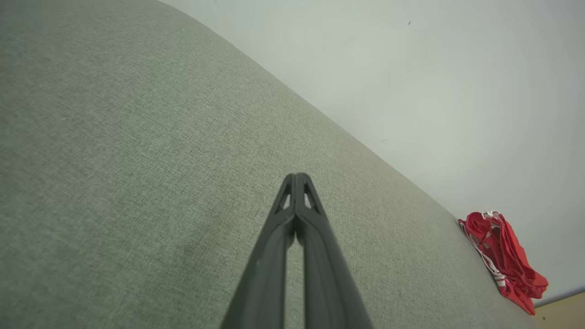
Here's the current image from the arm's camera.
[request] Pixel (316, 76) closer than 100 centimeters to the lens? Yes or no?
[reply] yes
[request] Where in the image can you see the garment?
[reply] (504, 258)
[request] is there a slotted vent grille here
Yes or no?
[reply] no
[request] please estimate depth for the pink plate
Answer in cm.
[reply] I don't see any pink plate in this image.
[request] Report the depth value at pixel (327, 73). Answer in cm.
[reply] 55.6 centimeters
